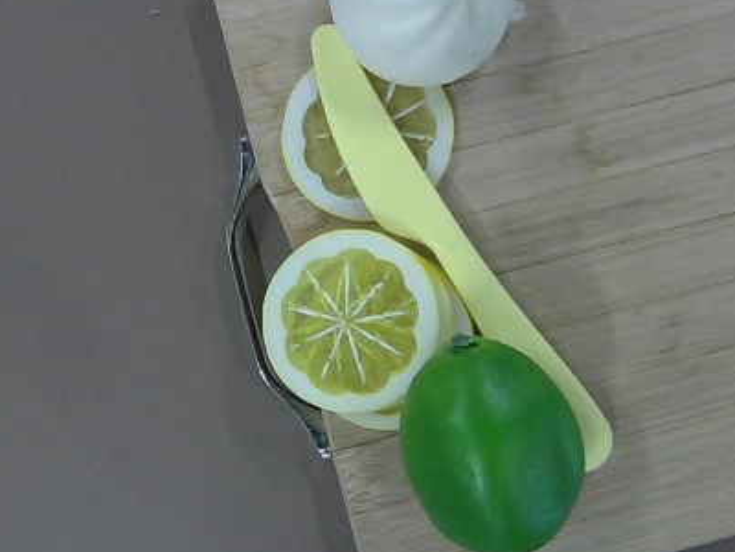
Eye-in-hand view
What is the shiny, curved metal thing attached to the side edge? It is a metal handle.
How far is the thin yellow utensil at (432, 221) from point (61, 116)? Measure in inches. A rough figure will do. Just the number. 5
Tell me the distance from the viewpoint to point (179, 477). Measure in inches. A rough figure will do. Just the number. 12
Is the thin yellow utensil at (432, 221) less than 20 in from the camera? yes
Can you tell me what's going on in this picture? A yellow knife lies among lemon slices, a green lime-like fruit and a white bulb-shaped item on a wooden board with a metal handle.
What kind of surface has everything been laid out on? a wooden cutting board
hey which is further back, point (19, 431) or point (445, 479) point (19, 431)
